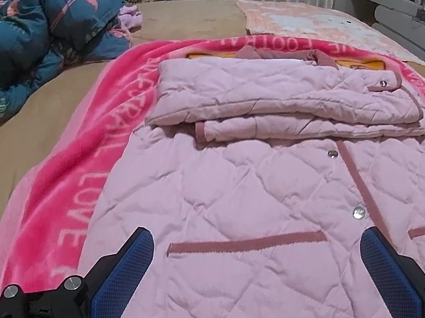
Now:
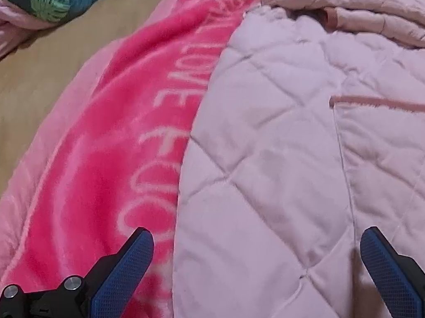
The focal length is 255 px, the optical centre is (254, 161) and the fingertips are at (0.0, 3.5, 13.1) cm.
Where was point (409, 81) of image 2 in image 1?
[259, 206]
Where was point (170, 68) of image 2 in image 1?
[70, 205]
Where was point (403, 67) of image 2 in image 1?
[263, 184]
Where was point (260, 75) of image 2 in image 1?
[118, 228]
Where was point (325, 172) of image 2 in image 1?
out of view
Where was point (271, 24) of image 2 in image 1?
[145, 153]
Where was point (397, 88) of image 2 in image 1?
[238, 221]
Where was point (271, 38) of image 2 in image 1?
[133, 181]
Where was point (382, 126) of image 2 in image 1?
[201, 275]
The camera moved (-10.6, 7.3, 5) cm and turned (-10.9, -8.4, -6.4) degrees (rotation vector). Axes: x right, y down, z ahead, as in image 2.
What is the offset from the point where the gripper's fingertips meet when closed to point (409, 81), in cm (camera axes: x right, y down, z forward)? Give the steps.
In image 1: (259, 206)
Lens distortion: too large to triangulate
Depth ~ 19.6 cm
Right of the camera ~ 14.4 cm
Down from the camera ~ -7.4 cm
From the fingertips = (right, down, depth) - fingertips = (14.4, -7.4, 19.6) - (0.0, 3.5, 13.1) = (14.4, -10.9, 6.5) cm
Between the fingers? no
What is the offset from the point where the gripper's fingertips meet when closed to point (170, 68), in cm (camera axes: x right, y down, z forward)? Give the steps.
In image 1: (70, 205)
Lens distortion: too large to triangulate
Depth ~ 23.5 cm
Right of the camera ~ -8.4 cm
Down from the camera ~ -9.4 cm
From the fingertips = (right, down, depth) - fingertips = (-8.4, -9.4, 23.5) - (0.0, 3.5, 13.1) = (-8.4, -12.9, 10.4) cm
Between the fingers? no
